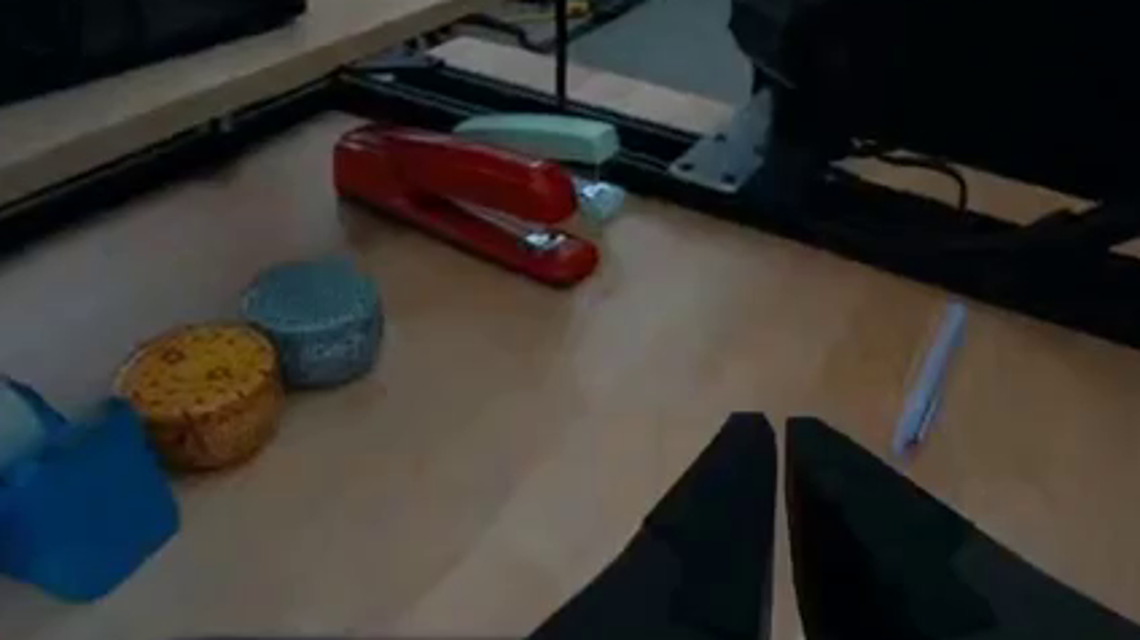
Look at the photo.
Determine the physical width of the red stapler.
~62 mm

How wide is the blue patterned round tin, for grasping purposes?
~51 mm

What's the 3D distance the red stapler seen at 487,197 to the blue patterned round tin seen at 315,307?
~134 mm

